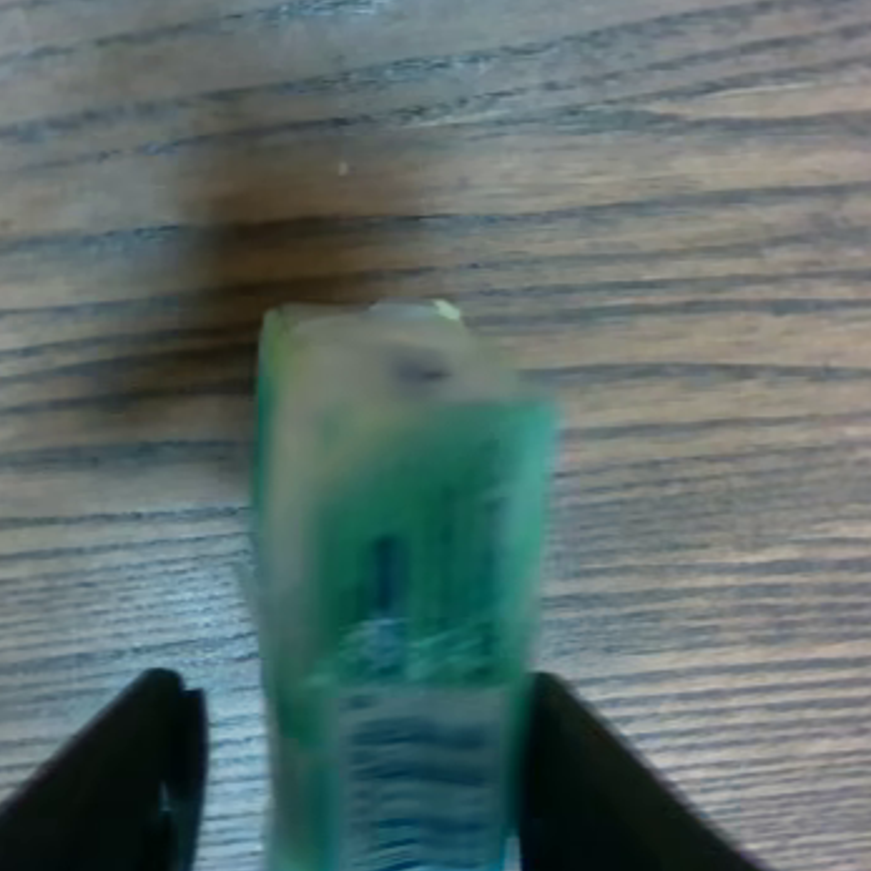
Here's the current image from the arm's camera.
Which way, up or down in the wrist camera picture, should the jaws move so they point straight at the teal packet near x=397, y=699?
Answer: To aim directly at the teal packet near x=397, y=699, the end effector must shift, in its own camera frame, up.
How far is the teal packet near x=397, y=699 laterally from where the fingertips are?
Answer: The left-right offset of the teal packet near x=397, y=699 with respect to the end effector is 0.6 centimeters to the right.
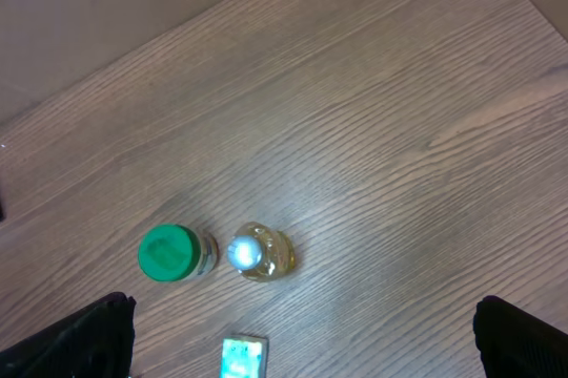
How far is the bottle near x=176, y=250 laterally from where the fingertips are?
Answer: The left-right offset of the bottle near x=176, y=250 with respect to the end effector is 15.7 centimeters to the left.
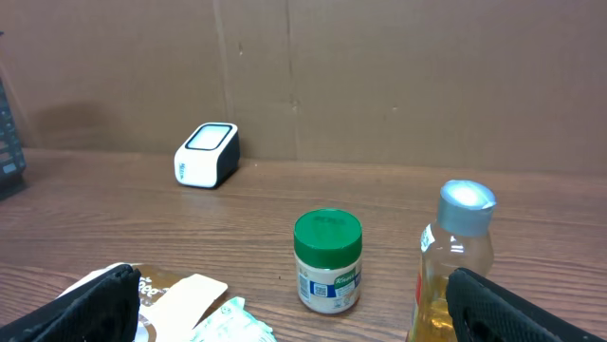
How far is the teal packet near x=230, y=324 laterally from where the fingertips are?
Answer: The left-right offset of the teal packet near x=230, y=324 with respect to the end effector is 6.2 centimeters to the left.
